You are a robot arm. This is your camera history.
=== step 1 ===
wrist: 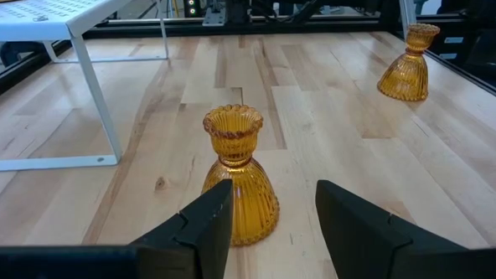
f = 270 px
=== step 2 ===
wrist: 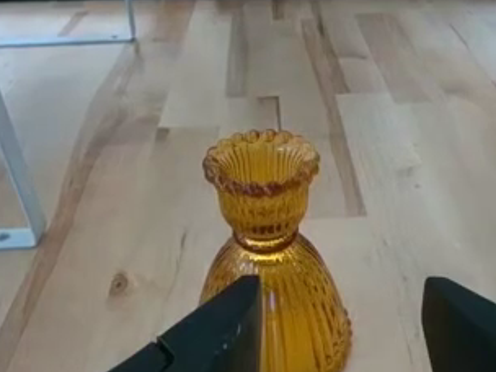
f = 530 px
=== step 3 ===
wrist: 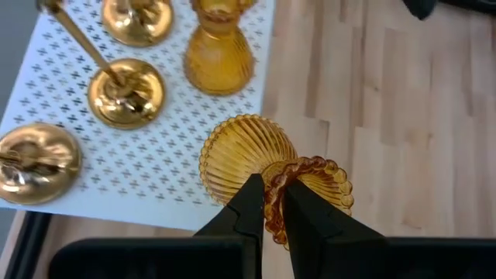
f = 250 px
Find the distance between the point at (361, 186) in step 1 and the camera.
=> 24.8 centimetres
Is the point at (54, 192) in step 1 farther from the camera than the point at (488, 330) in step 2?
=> yes
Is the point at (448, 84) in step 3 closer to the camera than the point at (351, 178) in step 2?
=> no
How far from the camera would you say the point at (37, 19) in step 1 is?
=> 21.4 centimetres
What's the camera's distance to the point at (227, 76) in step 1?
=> 45.8 centimetres
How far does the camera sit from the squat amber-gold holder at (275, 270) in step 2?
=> 18.4 centimetres
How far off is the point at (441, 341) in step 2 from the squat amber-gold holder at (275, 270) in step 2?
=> 9.5 centimetres
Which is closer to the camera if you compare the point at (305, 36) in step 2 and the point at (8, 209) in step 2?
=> the point at (8, 209) in step 2
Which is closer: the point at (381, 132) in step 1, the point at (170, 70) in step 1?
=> the point at (381, 132) in step 1
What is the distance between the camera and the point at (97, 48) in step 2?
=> 53.1 centimetres
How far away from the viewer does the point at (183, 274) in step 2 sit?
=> 26.3 centimetres
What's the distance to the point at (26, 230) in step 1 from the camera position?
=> 21.5 centimetres
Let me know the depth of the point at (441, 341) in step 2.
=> 9.2 centimetres
